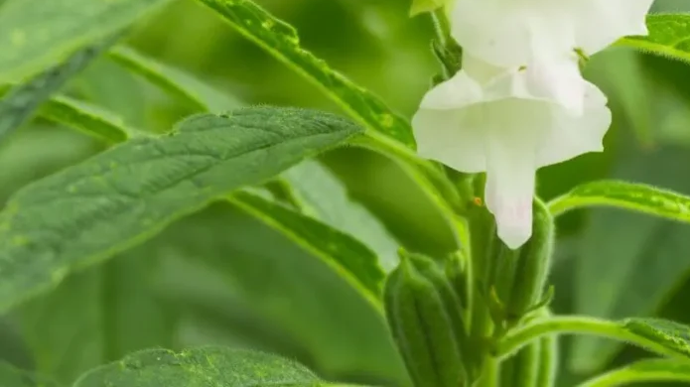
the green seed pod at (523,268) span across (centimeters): 0.9
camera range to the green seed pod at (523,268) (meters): 0.304
